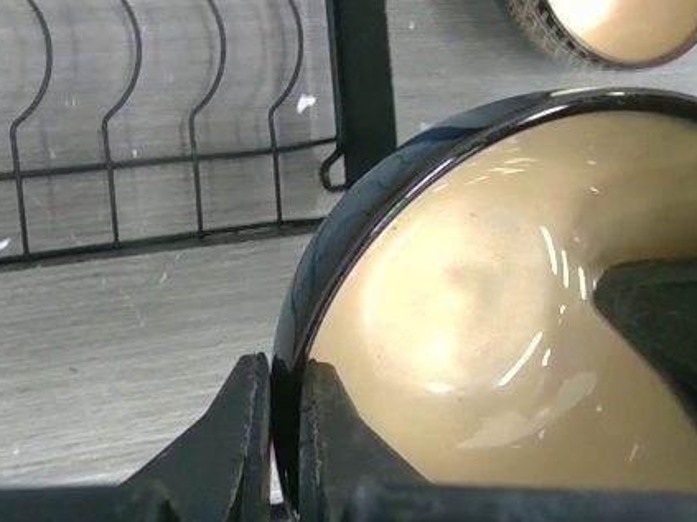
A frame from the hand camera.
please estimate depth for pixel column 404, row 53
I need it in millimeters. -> 356 millimeters.
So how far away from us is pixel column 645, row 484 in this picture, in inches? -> 7.1 inches.
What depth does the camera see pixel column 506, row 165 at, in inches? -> 6.3 inches.
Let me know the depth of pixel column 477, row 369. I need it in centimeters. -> 18.0 centimeters.
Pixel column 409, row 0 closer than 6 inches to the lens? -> No.
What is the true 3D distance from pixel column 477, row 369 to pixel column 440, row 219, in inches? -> 1.6 inches.
